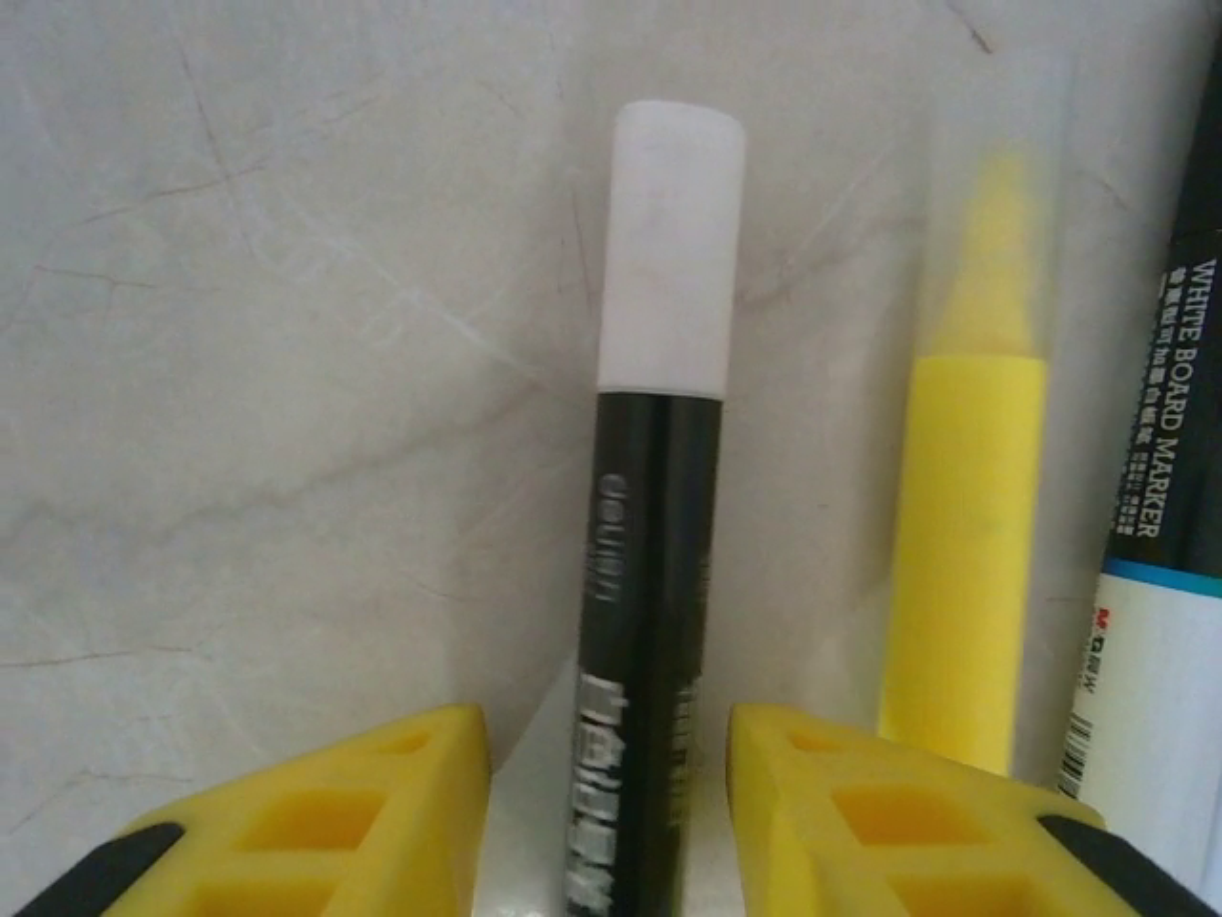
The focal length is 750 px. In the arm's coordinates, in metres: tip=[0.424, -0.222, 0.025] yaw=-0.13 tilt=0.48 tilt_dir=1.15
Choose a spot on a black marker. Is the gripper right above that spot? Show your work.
Black marker: at (640, 633)
Where the gripper would land: (606, 744)
Error right in the image ≈ 0.002 m
Error up in the image ≈ 0.017 m
Image right, in the arm's axes = (cos(yaw), sin(yaw)) = (cos(-0.13), sin(-0.13)) = (0.992, -0.130)
Image up, in the arm's axes = (-sin(yaw), cos(yaw)) = (0.130, 0.992)
Move = error right * image right + error up * image up = 0.002 * (0.992, -0.130) + 0.017 * (0.130, 0.992) = (0.004, 0.017) m
Goal = tip + move = (0.424, -0.222) + (0.004, 0.017) = (0.428, -0.205) m
Length of the move = sqrt(0.004^2 + 0.017^2) = 0.017 m
Lined up (within 0.02 m)? 0.017 < 0.02, so yes
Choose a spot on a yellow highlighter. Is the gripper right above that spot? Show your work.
Yellow highlighter: at (967, 535)
Where the gripper would land: (606, 744)
Error right in the image ≈ 0.042 m
Error up in the image ≈ 0.026 m
Image right, in the arm's axes = (cos(yaw), sin(yaw)) = (cos(-0.13), sin(-0.13)) = (0.992, -0.130)
Image up, in the arm's axes = (-sin(yaw), cos(yaw)) = (0.130, 0.992)
Move = error right * image right + error up * image up = 0.042 * (0.992, -0.130) + 0.026 * (0.130, 0.992) = (0.045, 0.020) m
Goal = tip + move = (0.424, -0.222) + (0.045, 0.020) = (0.469, -0.202) m
Length of the move = sqrt(0.045^2 + 0.020^2) = 0.049 m
Lined up (within 0.02 m)? 0.049 >= 0.02, so no
